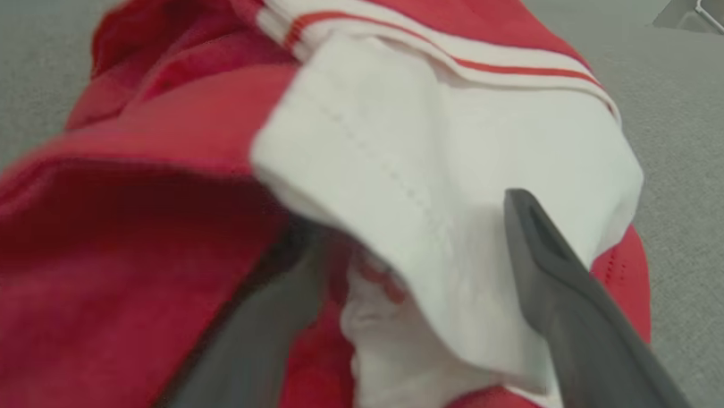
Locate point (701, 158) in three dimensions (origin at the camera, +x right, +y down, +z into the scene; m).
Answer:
(0.211, -0.027, 0.251)

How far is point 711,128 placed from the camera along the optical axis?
0.289m

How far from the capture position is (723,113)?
0.318m

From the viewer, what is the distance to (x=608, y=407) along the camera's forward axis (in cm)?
6.1

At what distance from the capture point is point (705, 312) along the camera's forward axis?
0.170 metres

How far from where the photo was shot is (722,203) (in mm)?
226

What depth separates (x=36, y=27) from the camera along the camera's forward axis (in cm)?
20.4

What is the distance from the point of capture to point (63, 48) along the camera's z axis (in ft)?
0.621

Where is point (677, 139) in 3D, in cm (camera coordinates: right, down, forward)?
(20.2, -4.0, 25.9)

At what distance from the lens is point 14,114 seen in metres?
0.166

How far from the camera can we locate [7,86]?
0.579 ft
